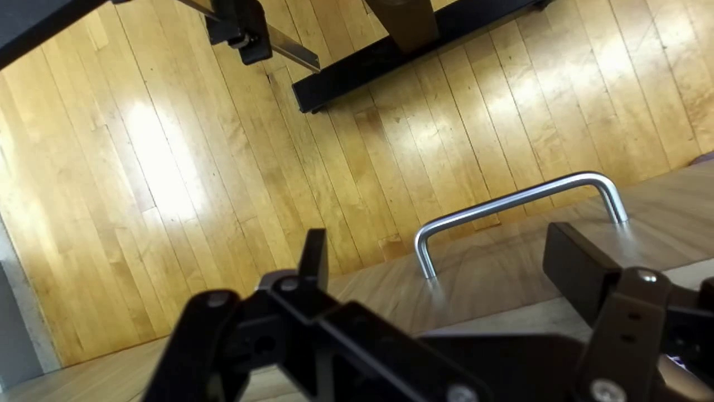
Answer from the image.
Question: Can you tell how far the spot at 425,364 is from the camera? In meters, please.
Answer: 0.077 meters

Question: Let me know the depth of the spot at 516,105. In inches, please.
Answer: 34.4 inches

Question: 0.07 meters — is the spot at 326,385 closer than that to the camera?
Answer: nope

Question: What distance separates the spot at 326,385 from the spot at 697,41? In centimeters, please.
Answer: 101.2 centimeters

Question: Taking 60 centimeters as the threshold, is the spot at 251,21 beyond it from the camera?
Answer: nope

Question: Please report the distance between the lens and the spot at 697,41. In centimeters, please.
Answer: 78.7 centimeters

